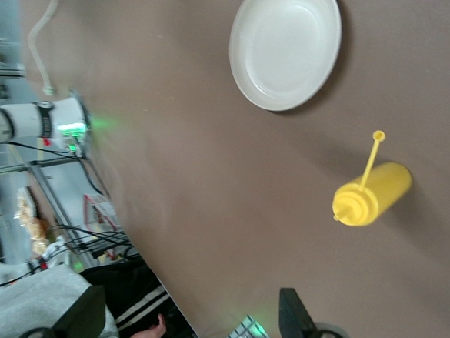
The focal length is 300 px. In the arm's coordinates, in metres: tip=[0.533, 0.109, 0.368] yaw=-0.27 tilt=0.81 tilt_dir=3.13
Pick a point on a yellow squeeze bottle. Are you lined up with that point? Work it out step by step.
Yellow squeeze bottle: pixel (371, 195)
Where the gripper would land if lowered straight down: (350, 197)
Gap right in the picture ≈ 0.017 m
Gap up in the picture ≈ 0.004 m
Picture right, in the arm's axes = (cos(yaw), sin(yaw)) = (cos(-0.27), sin(-0.27)) = (0.964, -0.267)
Picture up, in the arm's axes = (-sin(yaw), cos(yaw)) = (0.267, 0.964)
Move = gap right * picture right + gap up * picture up = 0.017 * (0.964, -0.267) + 0.004 * (0.267, 0.964) = (0.017, -0.001) m
Target = tip + move = (0.533, 0.109) + (0.017, -0.001) = (0.550, 0.108) m
Distance to move = sqrt(0.017^2 + (-0.001)^2) = 0.017 m
Lined up (within 0.02 m)? 0.017 < 0.02, so yes
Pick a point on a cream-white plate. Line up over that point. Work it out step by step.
Cream-white plate: pixel (285, 50)
Where the gripper would land if lowered straight down: (350, 197)
Gap right in the picture ≈ -0.179 m
Gap up in the picture ≈ 0.173 m
Picture right, in the arm's axes = (cos(yaw), sin(yaw)) = (cos(-0.27), sin(-0.27)) = (0.964, -0.267)
Picture up, in the arm's axes = (-sin(yaw), cos(yaw)) = (0.267, 0.964)
Move = gap right * picture right + gap up * picture up = -0.179 * (0.964, -0.267) + 0.173 * (0.267, 0.964) = (-0.126, 0.215) m
Target = tip + move = (0.533, 0.109) + (-0.126, 0.215) = (0.407, 0.324) m
Distance to move = sqrt((-0.126)^2 + 0.215^2) = 0.249 m
Lined up before moving (within 0.02 m)? 0.249 >= 0.02, so no
